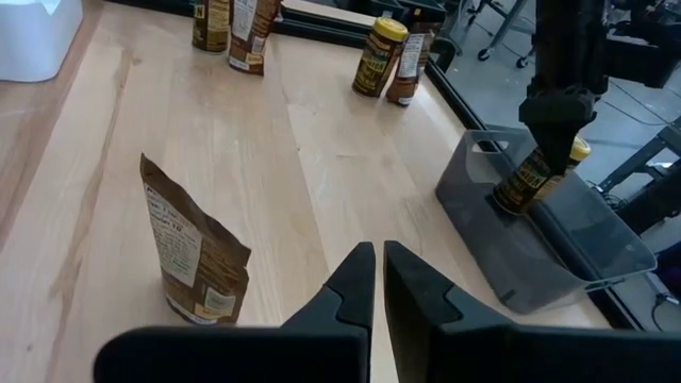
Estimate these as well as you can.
<question>Which is the more faraway one, the surface at [405, 331] or the surface at [232, 61]? Reply in plain English.</question>
<answer>It would be the surface at [232, 61].</answer>
<question>What's the camera depth reading for the surface at [619, 317]? Reply in plain English.</question>
<answer>I'd estimate 36.1 cm.</answer>
<question>Compare the depth of the surface at [322, 53] and the surface at [661, 105]; which is closer to the camera? Reply in plain English.</question>
<answer>That would be the surface at [322, 53].</answer>
<question>Check: the surface at [513, 67] nearer than 160 cm to camera?</question>
<answer>no</answer>
<question>Work out how far the surface at [364, 94] is from the camera's viewpoint. Reply in plain English.</question>
<answer>The surface at [364, 94] sits about 54.0 cm away.</answer>
<question>In three-dimensional space, how far apart are the surface at [513, 67] and the surface at [322, 53]? Reply in plain English.</question>
<answer>roughly 370.1 cm</answer>
